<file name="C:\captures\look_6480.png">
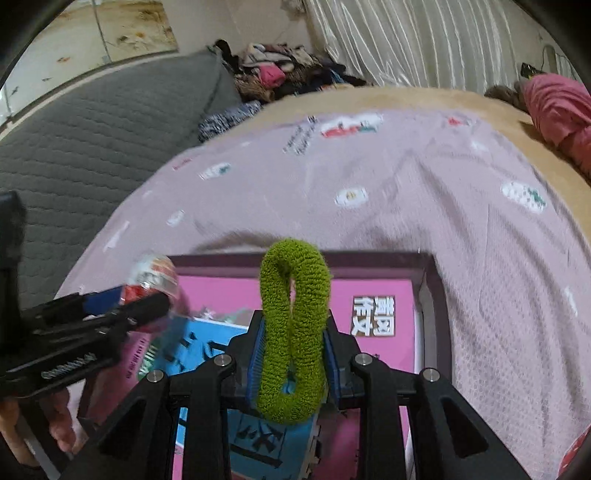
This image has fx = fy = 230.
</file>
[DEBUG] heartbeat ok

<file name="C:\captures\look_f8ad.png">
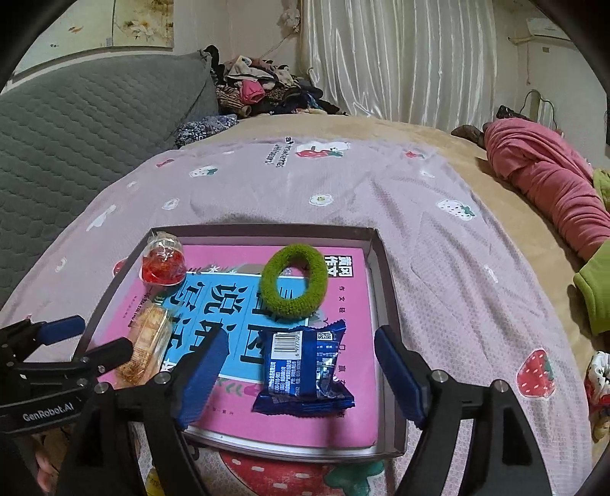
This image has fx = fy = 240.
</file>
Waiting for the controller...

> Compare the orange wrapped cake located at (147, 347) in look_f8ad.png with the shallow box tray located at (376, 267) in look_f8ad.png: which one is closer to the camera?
The orange wrapped cake
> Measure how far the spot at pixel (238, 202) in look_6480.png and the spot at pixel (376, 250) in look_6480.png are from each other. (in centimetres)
20.8 centimetres
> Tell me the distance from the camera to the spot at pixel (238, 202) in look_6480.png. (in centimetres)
29.7 centimetres
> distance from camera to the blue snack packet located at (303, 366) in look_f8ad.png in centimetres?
15.2 centimetres
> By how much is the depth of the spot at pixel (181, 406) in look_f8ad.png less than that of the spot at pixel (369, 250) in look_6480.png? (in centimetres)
9.5 centimetres
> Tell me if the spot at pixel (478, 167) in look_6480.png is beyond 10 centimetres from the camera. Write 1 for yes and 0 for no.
1
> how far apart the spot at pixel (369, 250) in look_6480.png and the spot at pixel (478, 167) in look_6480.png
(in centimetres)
24.0 centimetres
